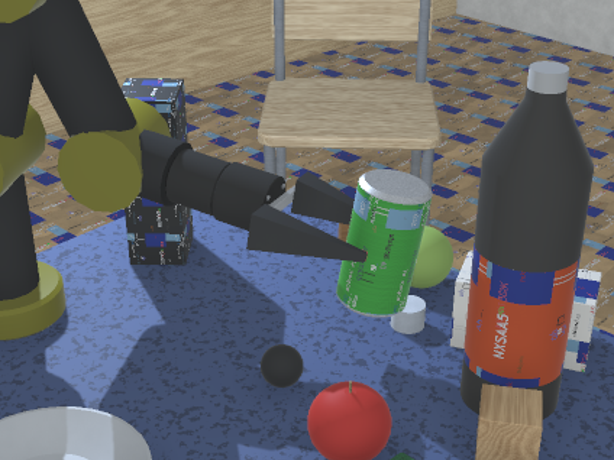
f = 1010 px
<question>Please estimate how far the cap at (410, 316) lies from the block at (509, 428). Answer in millimetres. Roughly is fine. Reply in plain English.</question>
<answer>That's roughly 210 millimetres.</answer>
<question>Of the cap at (410, 316) and the surface at (410, 13), which is a longer way from the camera? Reply in plain English.</question>
<answer>The surface at (410, 13) is the farther one.</answer>
<question>Q: distance between the surface at (312, 262) and the ball at (281, 365) (millimetres)? Roughly is fine. Reply in plain English.</question>
<answer>The distance is about 244 millimetres.</answer>
<question>The ball at (281, 365) is how far from the camera (millimetres)? Roughly is fine. Reply in plain English.</question>
<answer>The ball at (281, 365) sits about 903 millimetres away.</answer>
<question>distance camera the block at (509, 428)
Answer in millimetres. Roughly is fine. Reply in plain English.</question>
<answer>The block at (509, 428) sits about 806 millimetres away.</answer>
<question>Find the depth of the surface at (278, 197). Answer in millimetres. Roughly is fine. Reply in plain English.</question>
<answer>Around 952 millimetres.</answer>
<question>If I'm looking through this camera, how far away is the surface at (31, 414) (millimetres)? Roughly is fine. Reply in plain English.</question>
<answer>The surface at (31, 414) sits about 854 millimetres away.</answer>
<question>Please tell me whether the surface at (197, 365) or the surface at (409, 103) is farther from the camera. Reply in plain English.</question>
<answer>The surface at (409, 103), I'd say.</answer>
